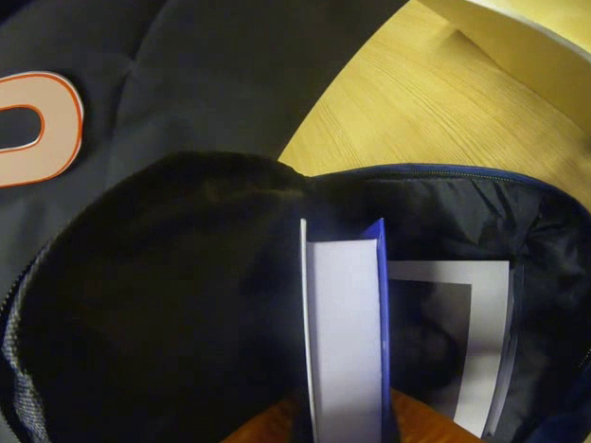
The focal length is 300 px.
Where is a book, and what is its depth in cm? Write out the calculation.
Location: (344, 265)
Edges: (306, 370), (388, 365)
Apparent size = sqrt((388 - 306)^2 + (370 - 365)^2) = 82 px
True size: about 3.4 cm
Depth = focal length * true size / apparent size = 300 * 3.4 / 82 = 12.4 cm
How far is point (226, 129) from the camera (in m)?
0.431
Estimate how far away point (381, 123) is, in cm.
33.1
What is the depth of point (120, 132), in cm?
33.8
